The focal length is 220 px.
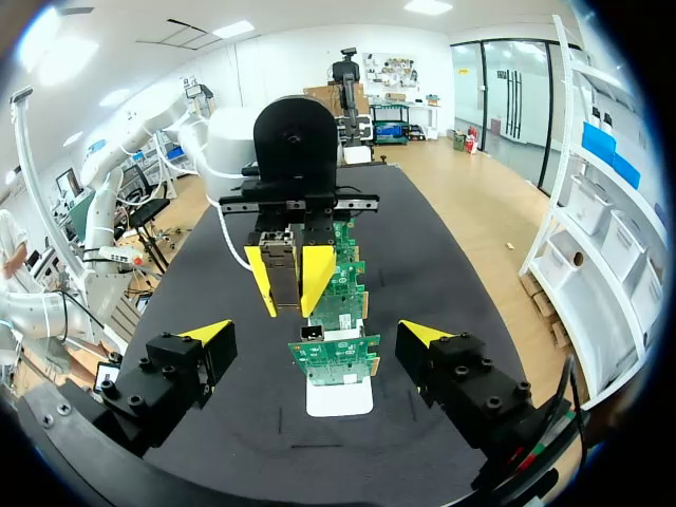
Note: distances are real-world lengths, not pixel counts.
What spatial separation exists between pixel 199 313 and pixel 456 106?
5135 mm

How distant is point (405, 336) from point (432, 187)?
2.406 m

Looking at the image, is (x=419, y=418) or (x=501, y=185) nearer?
(x=419, y=418)

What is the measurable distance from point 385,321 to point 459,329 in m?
0.117

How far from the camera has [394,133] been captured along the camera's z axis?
3.413 meters

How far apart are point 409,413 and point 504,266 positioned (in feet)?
4.993

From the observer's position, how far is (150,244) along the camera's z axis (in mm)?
1261

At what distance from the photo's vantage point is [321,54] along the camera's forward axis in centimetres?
254.4

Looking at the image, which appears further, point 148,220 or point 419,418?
point 148,220

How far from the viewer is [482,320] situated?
26.6 centimetres

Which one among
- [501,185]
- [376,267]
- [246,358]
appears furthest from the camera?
[501,185]

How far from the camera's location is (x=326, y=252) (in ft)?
0.489

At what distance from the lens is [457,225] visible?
1593mm

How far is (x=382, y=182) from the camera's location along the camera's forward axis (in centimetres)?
65.7

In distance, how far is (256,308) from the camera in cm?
35.3

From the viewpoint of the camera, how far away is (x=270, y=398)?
0.231 meters

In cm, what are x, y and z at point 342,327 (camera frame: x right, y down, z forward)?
(2.3, 10.4, 27.0)

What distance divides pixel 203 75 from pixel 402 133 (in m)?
3.712

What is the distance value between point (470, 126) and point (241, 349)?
483.9cm

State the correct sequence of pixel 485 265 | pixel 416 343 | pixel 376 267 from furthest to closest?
pixel 485 265 > pixel 376 267 > pixel 416 343

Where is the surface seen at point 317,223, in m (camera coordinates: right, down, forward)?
(-0.005, -0.017, 0.164)

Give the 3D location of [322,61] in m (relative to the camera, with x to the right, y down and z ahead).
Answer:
(-0.025, -2.917, 2.627)
